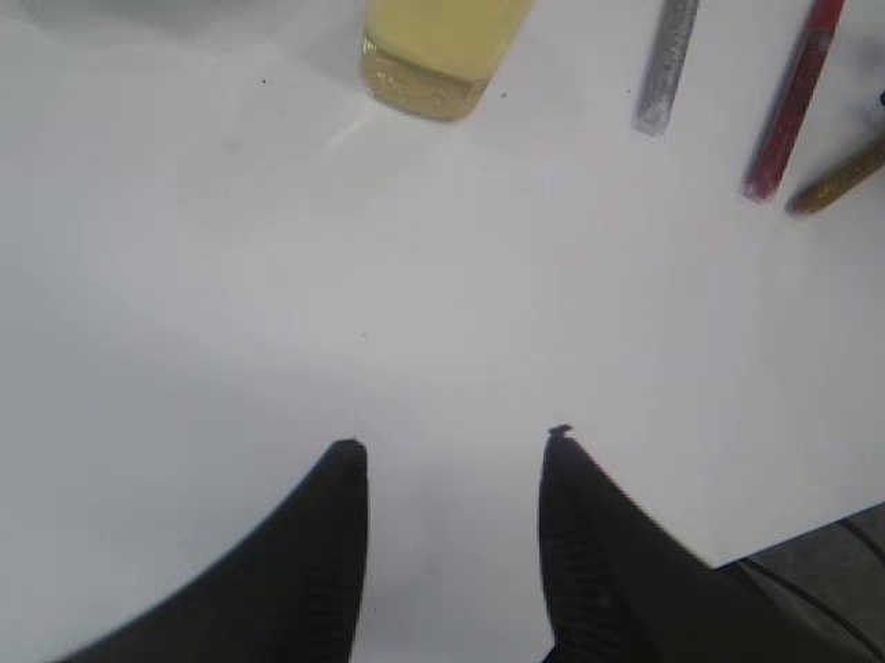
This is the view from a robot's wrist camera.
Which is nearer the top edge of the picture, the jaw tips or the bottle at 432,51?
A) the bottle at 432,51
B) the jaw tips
A

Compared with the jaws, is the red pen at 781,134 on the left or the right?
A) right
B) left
A

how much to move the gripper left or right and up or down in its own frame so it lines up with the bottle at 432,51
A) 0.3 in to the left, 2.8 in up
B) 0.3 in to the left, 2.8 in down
A

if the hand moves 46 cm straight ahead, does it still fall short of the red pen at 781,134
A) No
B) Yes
A

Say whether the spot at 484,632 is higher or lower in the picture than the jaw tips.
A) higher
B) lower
B

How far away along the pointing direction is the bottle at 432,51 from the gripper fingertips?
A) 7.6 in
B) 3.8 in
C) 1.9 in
A

